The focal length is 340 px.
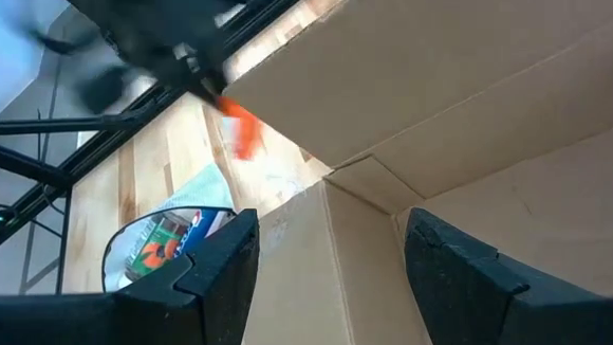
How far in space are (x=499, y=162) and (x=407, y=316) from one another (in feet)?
0.522

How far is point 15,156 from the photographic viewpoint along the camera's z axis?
0.676 metres

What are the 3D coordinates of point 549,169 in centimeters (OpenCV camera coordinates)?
(21.4, -0.2, 30.2)

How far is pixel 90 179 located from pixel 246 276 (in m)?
0.815

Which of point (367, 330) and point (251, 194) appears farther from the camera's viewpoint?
point (251, 194)

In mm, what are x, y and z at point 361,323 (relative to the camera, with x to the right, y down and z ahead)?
(38, 104, 238)

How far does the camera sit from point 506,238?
0.303 meters

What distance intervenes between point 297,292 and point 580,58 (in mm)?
244

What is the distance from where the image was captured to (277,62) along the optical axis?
0.598 feet

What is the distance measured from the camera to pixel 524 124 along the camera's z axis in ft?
0.857

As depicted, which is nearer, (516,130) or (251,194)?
(516,130)

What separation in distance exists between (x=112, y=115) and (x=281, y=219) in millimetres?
582

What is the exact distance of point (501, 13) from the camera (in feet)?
0.574

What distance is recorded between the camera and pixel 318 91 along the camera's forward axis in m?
0.203

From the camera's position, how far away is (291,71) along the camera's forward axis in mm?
188

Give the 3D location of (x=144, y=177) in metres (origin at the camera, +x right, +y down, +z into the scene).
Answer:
(-0.308, 0.009, 0.651)

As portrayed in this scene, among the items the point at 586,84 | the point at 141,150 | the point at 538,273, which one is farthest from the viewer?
the point at 141,150

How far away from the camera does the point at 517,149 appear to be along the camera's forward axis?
11.55 inches

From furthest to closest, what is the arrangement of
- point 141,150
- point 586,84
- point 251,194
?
1. point 141,150
2. point 251,194
3. point 586,84

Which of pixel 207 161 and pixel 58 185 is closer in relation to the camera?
pixel 207 161

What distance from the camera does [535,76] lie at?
218mm

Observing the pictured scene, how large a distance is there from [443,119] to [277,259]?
168mm

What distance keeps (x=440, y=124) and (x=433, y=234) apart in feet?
0.588
